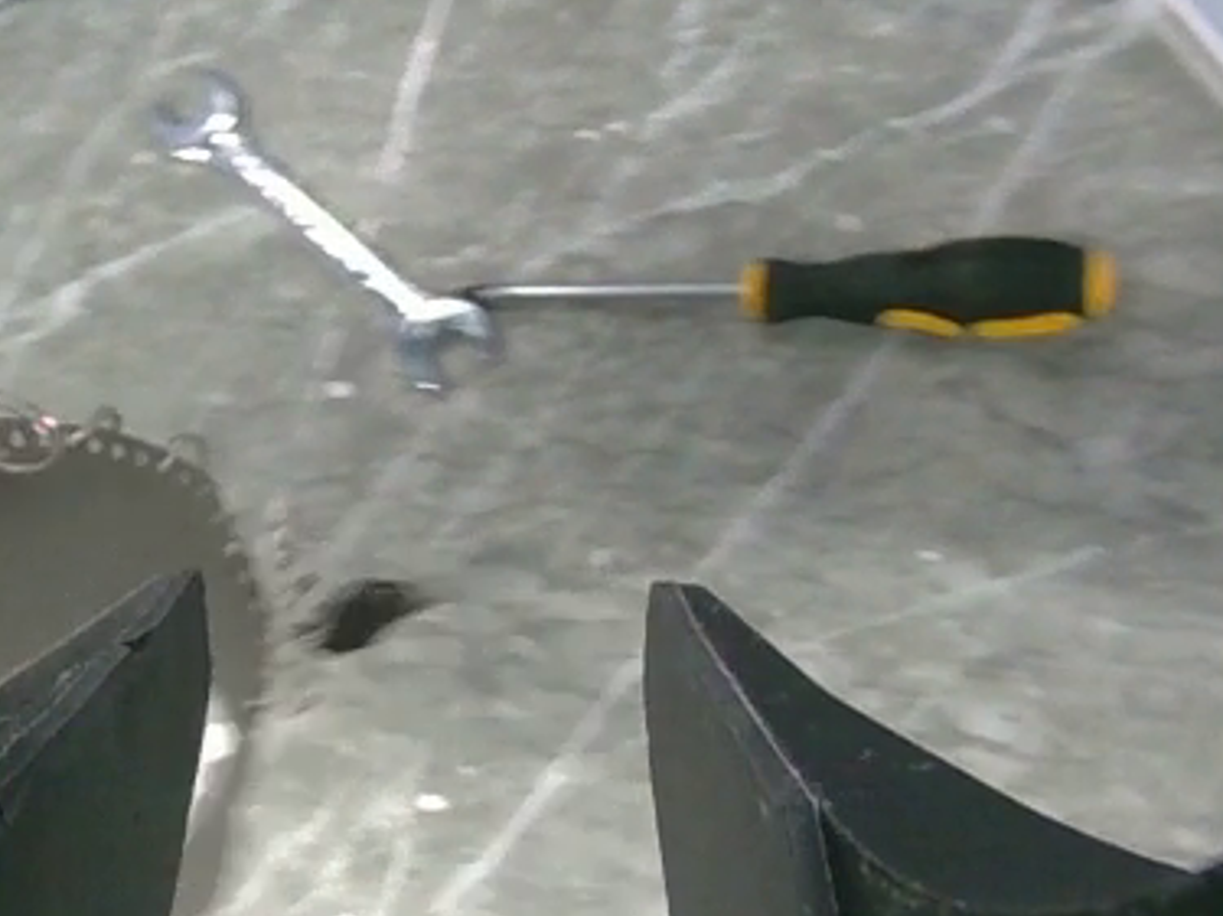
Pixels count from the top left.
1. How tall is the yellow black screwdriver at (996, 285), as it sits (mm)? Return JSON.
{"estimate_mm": 27}
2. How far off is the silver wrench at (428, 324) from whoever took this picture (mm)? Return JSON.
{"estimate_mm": 480}
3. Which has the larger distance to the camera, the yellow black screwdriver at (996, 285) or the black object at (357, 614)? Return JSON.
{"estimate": "black object"}
